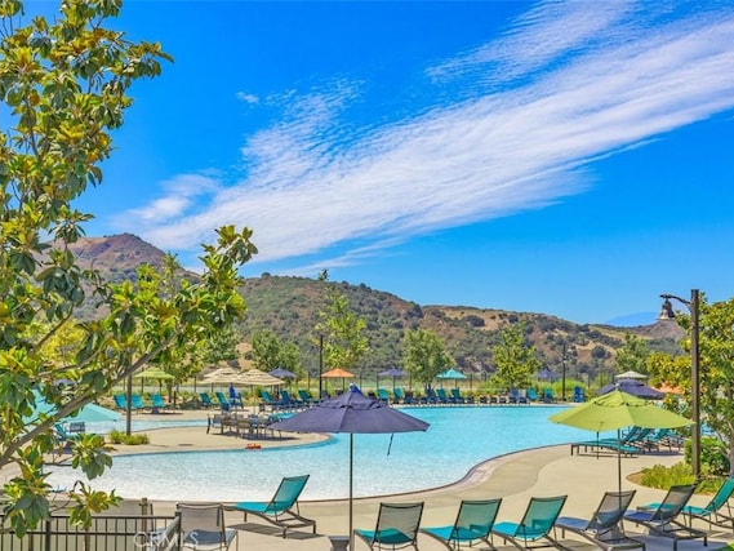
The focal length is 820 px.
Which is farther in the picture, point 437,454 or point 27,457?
point 437,454

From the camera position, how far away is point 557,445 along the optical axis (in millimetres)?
24149

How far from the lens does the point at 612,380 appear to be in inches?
2102

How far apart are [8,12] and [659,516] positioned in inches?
388

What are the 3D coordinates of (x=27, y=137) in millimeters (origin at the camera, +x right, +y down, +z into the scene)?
(-2469, -1004, 5983)

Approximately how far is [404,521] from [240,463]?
11.5 metres

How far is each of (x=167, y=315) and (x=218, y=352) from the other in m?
37.2

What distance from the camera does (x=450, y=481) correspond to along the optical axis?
58.4ft

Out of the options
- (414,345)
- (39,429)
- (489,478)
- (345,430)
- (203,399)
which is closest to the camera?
(39,429)

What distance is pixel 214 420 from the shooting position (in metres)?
27.2

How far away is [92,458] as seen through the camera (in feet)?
17.7

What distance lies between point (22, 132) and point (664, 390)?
86.4ft

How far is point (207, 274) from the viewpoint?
543 centimetres

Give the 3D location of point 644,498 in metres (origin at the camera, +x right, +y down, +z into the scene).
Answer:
(5.05, 4.06, 15.04)

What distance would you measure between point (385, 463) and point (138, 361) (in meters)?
16.7

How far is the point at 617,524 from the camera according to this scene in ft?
37.1

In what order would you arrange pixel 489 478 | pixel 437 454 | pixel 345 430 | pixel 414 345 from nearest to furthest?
pixel 345 430 < pixel 489 478 < pixel 437 454 < pixel 414 345

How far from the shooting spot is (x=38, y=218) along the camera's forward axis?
16.7 ft

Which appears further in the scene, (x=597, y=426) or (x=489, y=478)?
(x=489, y=478)

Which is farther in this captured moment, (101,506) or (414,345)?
(414,345)

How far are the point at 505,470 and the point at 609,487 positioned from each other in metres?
2.89

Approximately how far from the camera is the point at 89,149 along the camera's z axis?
5.50 m

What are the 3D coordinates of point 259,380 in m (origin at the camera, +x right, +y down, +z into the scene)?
(-3.79, 3.70, 29.16)
